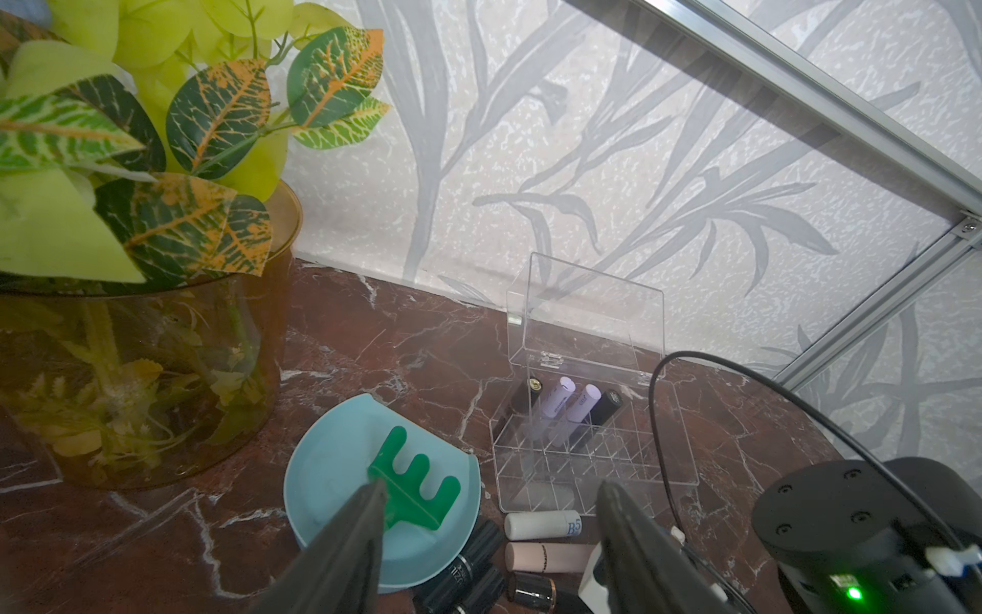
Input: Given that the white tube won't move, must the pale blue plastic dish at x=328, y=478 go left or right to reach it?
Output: right
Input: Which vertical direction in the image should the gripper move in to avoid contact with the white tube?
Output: up
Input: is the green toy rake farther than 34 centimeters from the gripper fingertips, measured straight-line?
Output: Nope.
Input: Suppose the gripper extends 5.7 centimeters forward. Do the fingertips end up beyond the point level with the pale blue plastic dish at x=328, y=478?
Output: Nope.
